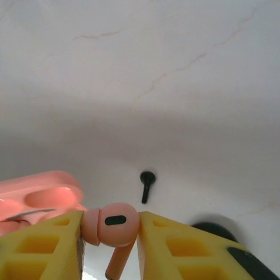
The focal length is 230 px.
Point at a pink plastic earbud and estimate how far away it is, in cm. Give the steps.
Pixel: (111, 223)
Edges: (87, 241), (134, 241)
Apparent size = 134 - 87 = 47 px
Physical size ~ 1.7 cm
Depth = focal length * physical size / apparent size = 230 * 1.7 / 47 = 8.3 cm
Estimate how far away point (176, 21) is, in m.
0.281
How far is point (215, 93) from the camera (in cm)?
23.6
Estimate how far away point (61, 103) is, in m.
0.319
